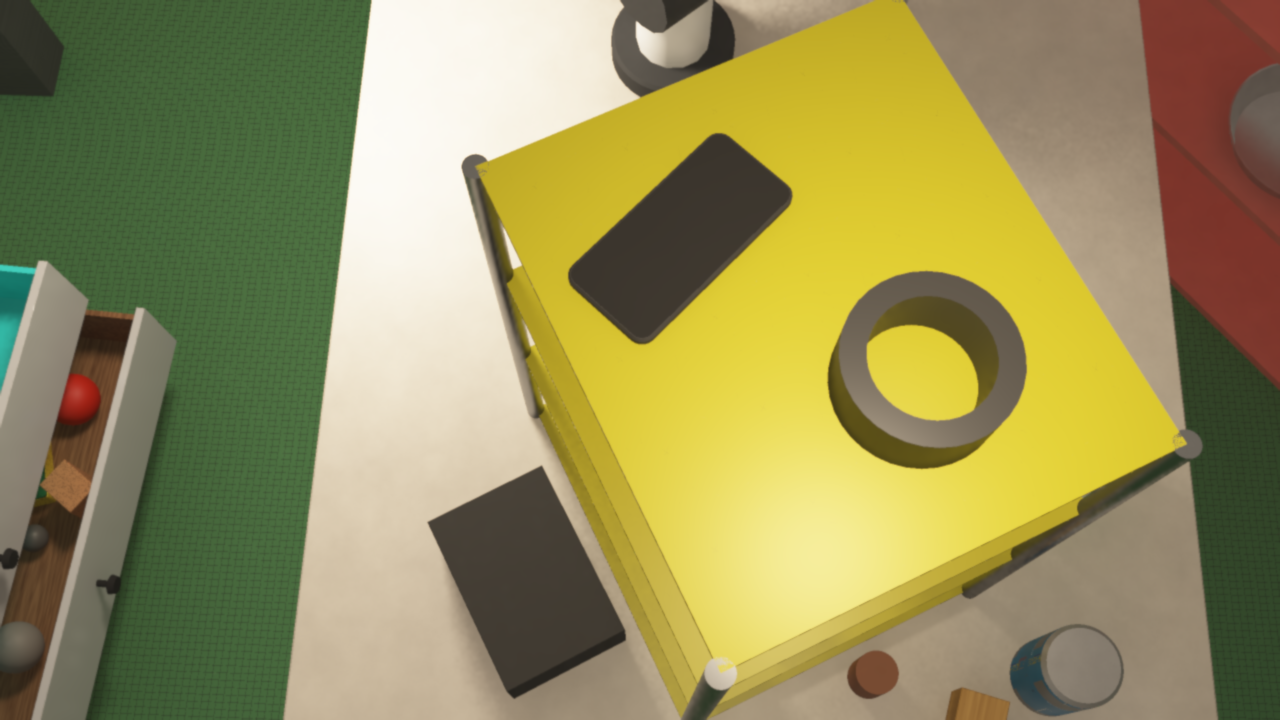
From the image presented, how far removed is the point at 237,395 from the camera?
209.9 cm

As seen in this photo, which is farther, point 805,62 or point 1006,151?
point 1006,151

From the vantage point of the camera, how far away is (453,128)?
144.8 cm

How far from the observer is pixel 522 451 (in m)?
1.322

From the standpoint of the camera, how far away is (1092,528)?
1.297 metres

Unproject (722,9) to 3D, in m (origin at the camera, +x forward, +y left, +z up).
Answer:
(1.461, -0.094, 0.399)

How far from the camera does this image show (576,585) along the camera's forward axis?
3.940ft

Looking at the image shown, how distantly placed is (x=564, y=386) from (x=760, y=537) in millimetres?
265

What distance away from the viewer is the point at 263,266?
2.175m

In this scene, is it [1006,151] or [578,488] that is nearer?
[578,488]

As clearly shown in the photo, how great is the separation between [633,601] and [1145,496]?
20.98 inches

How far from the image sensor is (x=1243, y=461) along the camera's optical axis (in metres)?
2.066

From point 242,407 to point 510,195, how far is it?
139.9cm

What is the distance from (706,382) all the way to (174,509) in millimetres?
1491

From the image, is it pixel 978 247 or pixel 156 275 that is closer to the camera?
pixel 978 247

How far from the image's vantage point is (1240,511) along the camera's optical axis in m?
2.038

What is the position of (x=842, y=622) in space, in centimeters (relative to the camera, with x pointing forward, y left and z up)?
(91.0, -14.4, -18.6)
